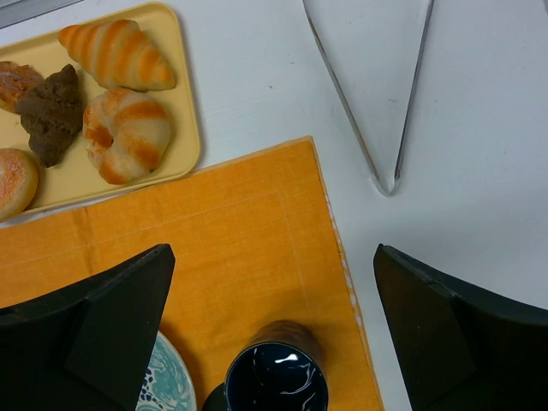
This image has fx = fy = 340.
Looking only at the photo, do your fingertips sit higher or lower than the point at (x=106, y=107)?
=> lower
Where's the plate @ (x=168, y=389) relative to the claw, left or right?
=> left
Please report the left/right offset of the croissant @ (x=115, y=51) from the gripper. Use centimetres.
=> left by 17.7 centimetres
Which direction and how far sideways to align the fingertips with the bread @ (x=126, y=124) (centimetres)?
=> left by 15.7 centimetres
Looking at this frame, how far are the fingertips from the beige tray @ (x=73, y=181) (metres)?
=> 0.364 metres
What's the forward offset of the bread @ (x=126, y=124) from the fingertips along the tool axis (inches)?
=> 8.5 inches
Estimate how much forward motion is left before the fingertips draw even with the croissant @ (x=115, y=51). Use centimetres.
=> 29.1 centimetres
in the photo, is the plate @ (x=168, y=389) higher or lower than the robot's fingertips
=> lower
